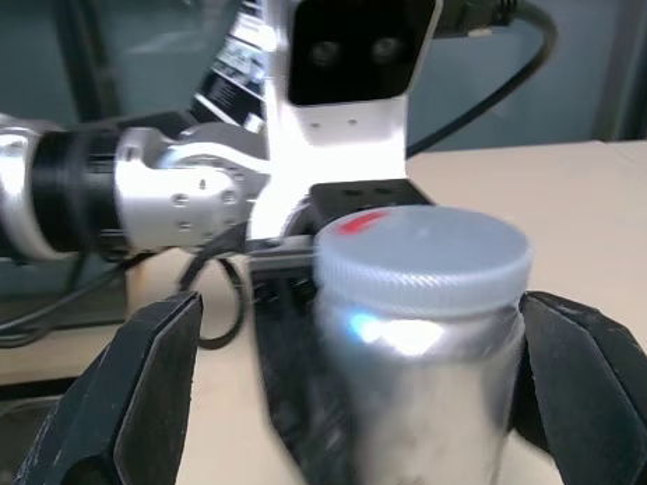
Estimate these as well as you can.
Range to pixel (266, 277), in m?

0.167 meters

Estimate, in the real 3D scene, the distance from pixel (126, 69) to pixel (576, 371). In m, please.

1.242 meters

Please estimate how far pixel (615, 362) lies from pixel (9, 445). In m, please.

1.242 meters

Figure out whether pixel (615, 362) or pixel (9, 445) is nearer the camera.

pixel (615, 362)

is pixel (116, 13) nearer to camera compared to pixel (576, 371)

nope

For this image, determine the depth of pixel (126, 69). In m, please.

1.182 meters

